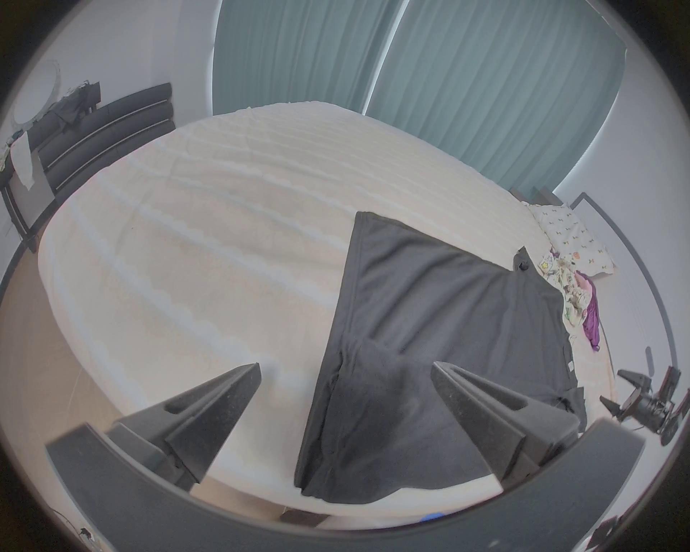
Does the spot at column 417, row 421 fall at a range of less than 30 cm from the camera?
Yes

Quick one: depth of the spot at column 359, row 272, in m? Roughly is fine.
0.20 m

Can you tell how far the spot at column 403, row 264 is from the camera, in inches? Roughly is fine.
9 in

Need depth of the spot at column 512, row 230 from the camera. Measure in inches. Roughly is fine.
20 in

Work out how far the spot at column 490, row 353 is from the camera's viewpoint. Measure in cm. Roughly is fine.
19 cm

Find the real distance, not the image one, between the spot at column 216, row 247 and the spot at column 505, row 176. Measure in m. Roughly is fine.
1.98 m

